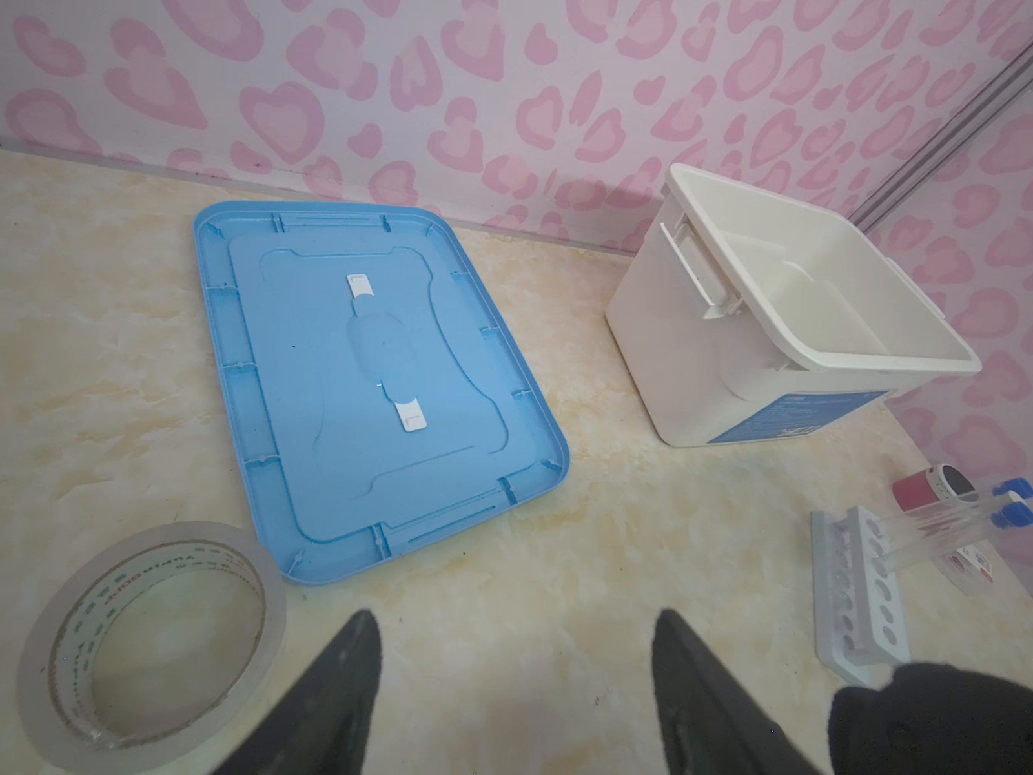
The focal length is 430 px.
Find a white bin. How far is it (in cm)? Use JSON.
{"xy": [767, 321], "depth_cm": 32.2}
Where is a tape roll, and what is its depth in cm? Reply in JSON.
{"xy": [74, 741], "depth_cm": 17.1}
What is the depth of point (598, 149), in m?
0.545
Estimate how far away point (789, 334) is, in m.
0.317
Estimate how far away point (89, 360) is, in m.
0.295
